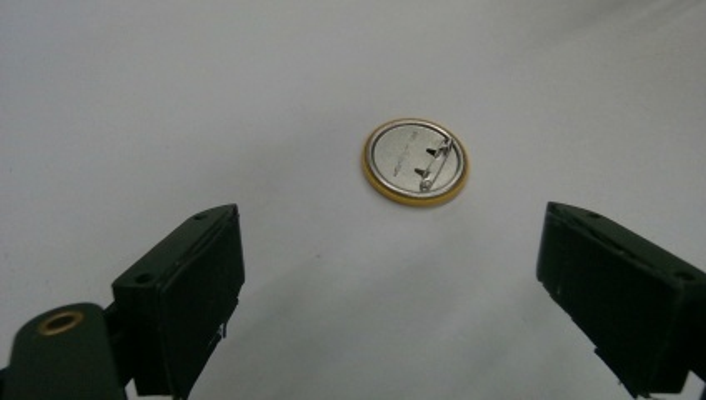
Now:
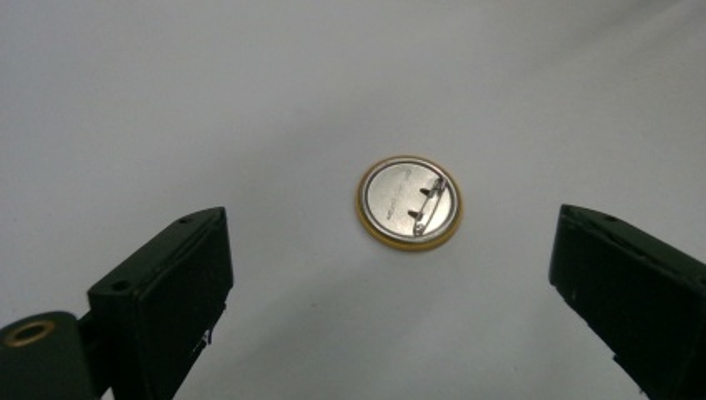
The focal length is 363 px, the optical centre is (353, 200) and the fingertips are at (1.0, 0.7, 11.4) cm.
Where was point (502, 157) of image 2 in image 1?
[506, 123]
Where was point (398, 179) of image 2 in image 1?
[404, 139]
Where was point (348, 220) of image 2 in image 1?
[354, 178]
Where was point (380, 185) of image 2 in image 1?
[386, 145]
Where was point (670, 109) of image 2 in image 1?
[669, 86]
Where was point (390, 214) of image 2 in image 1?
[396, 171]
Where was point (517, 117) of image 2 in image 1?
[520, 89]
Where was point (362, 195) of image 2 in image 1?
[368, 154]
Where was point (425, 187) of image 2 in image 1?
[431, 147]
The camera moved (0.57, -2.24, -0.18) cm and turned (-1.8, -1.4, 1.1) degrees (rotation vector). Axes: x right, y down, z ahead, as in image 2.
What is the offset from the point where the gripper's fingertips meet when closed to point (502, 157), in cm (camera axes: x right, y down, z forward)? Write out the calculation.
Match in image 1: (506, 123)
Lens distortion: small
Without the rotation = (506, 123) rotated by (1.8, 1.4, -1.1) degrees = (516, 107)
Parallax in y = 107 - 157 = -50 px
Pixels from centre = 107 - 200 = -93 px
Depth = (focal length × move down - pixels from centre × move ahead) / parallax = (363 × (-2.24) - (-93) × (-0.18)) / (-50) = (-813.12 - 16.74) / (-50) = -829.86 / (-50) = 16.6 cm
Right of the camera = (x - centre x) × depth / focal length = (502 - 353) × 16.6 / 363 = 6.8 cm
Down from the camera = (y - centre y) × depth / focal length = (157 - 200) × 16.6 / 363 = -2.0 cm
From the fingertips = (right, down, depth) - fingertips = (6.8, -2.0, 16.6) - (1.0, 0.7, 11.4) = (5.8, -2.7, 5.2) cm
Between the fingers? no
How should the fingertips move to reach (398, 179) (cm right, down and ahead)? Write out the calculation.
Match in image 1: (404, 139)
Lens distortion: small
Without the rotation = (404, 139) rotated by (1.8, 1.4, -1.1) degrees = (412, 126)
Parallax in y = 126 - 179 = -53 px
Pixels from centre = 126 - 200 = -74 px
Depth = (focal length × move down - pixels from centre × move ahead) / parallax = (363 × (-2.24) - (-74) × (-0.18)) / (-53) = (-813.12 - 13.32) / (-53) = -826.44 / (-53) = 15.6 cm
Right of the camera = (x - centre x) × depth / focal length = (398 - 353) × 15.6 / 363 = 1.9 cm
Down from the camera = (y - centre y) × depth / focal length = (179 - 200) × 15.6 / 363 = -0.9 cm
From the fingertips = (right, down, depth) - fingertips = (1.9, -0.9, 15.6) - (1.0, 0.7, 11.4) = (0.9, -1.6, 4.2) cm
Between the fingers? no
